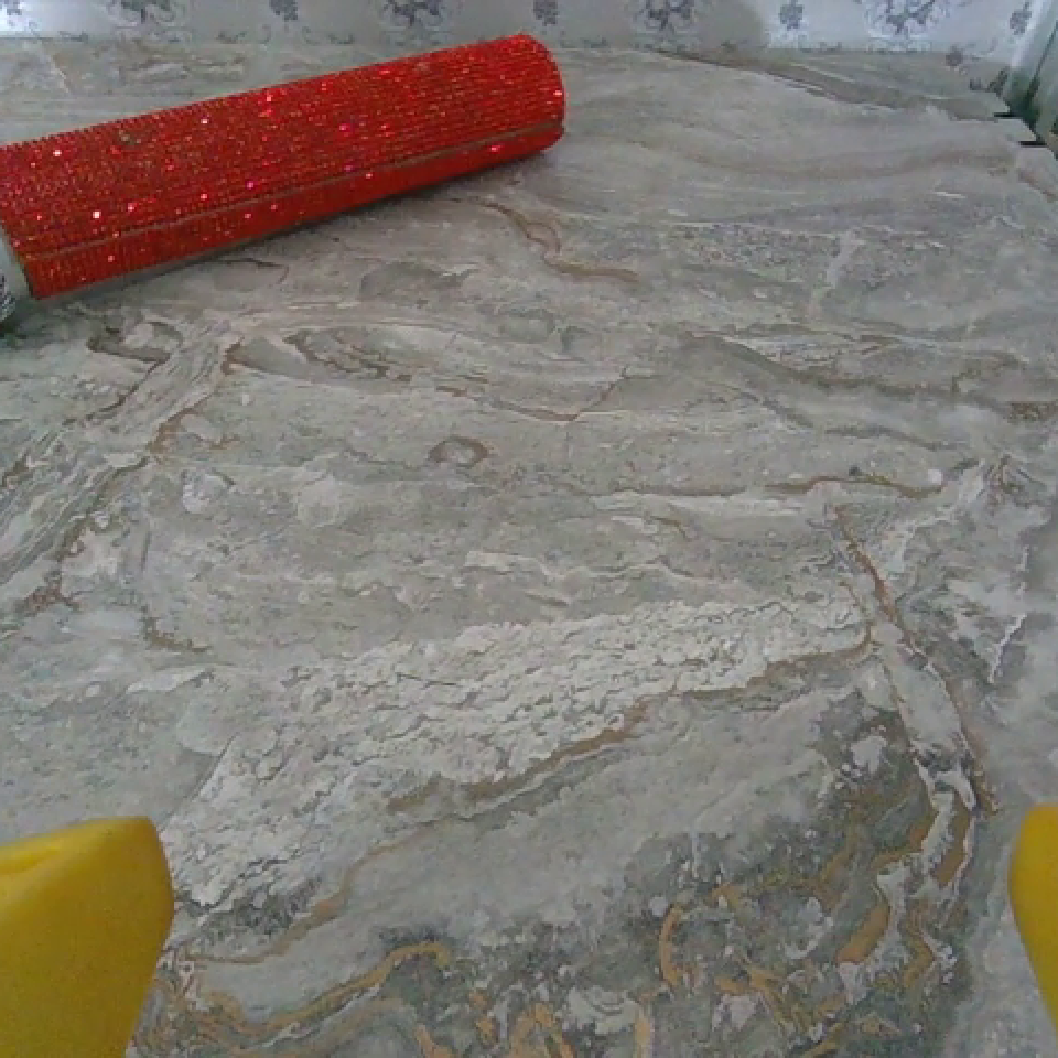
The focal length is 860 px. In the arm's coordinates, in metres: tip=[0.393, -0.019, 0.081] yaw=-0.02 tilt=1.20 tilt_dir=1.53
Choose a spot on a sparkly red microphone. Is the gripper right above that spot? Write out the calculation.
Sparkly red microphone: at (247, 157)
Going straight down, the gripper lands at: (573, 1013)
Error right in the image ≈ -0.096 m
Error up in the image ≈ 0.215 m
Image right, in the arm's axes = (cos(yaw), sin(yaw)) = (cos(-0.02), sin(-0.02)) = (1.000, -0.020)
Image up, in the arm's axes = (-sin(yaw), cos(yaw)) = (0.020, 1.000)
Move = error right * image right + error up * image up = -0.096 * (1.000, -0.020) + 0.215 * (0.020, 1.000) = (-0.092, 0.217) m
New position = tip + move = (0.393, -0.019) + (-0.092, 0.217) = (0.301, 0.198) m
Distance to move = sqrt((-0.092)^2 + 0.217^2) = 0.236 m
Lined up (within 0.02 m)? 0.236 >= 0.02, so no
